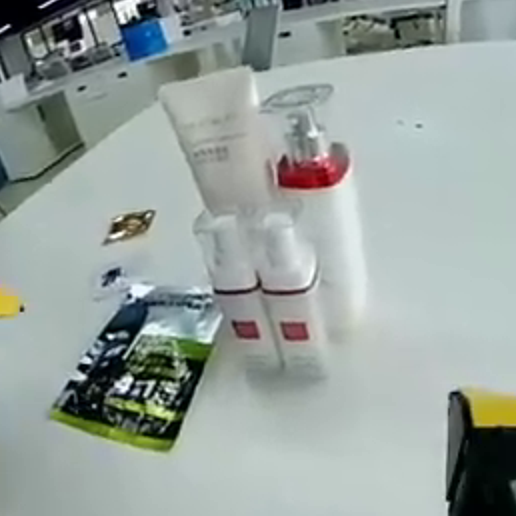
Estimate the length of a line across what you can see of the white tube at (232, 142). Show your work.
True size ~ 5.2 cm
Edge pixels: (184, 155), (267, 134)
Apparent size = sqrt((267 - 184)**2 + (155 - 134)**2) = 86 px
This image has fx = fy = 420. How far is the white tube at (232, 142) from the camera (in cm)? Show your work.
Distance = focal length * true size / apparent size = 420 * 5.2 / 86 = 25.4 cm
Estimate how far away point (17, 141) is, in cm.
355.0
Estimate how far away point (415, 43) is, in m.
3.504
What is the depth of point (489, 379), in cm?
19.7
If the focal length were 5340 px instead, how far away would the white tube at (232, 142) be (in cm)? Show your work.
Distance = focal length * true size / apparent size = 5340 * 5.2 / 86 = 322.9 cm
